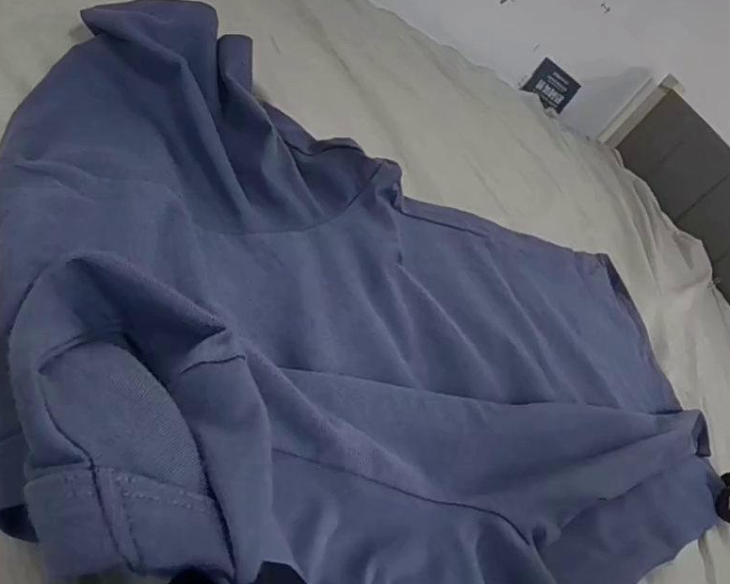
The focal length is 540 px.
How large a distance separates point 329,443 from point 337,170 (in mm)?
173

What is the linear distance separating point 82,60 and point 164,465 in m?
0.246

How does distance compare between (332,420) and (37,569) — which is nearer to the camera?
(37,569)

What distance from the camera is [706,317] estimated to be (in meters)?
0.937

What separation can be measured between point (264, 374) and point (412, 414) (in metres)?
0.081

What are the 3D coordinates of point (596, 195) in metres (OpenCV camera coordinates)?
(0.417, -0.175, 0.906)

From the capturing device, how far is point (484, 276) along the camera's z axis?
383 mm

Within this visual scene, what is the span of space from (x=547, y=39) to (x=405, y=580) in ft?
4.574

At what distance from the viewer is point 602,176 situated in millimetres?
1096

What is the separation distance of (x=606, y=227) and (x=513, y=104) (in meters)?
0.369

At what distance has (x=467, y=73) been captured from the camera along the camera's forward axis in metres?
0.946

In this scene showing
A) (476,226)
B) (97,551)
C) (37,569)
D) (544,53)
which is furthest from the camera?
(544,53)

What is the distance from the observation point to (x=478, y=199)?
1.606ft

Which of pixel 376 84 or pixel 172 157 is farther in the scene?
pixel 376 84

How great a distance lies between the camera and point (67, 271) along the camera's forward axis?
140 mm

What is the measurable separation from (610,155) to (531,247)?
3.502ft

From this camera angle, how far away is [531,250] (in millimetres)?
481

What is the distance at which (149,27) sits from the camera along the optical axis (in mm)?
267

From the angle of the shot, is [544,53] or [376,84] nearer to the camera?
[376,84]

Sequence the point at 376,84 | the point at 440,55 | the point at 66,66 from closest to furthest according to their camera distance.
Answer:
the point at 66,66
the point at 376,84
the point at 440,55

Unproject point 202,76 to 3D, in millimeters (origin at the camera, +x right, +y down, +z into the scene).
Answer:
(-87, -124, 279)

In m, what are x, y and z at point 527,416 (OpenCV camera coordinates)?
(0.094, 0.069, 0.295)

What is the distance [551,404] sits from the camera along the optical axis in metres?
0.321
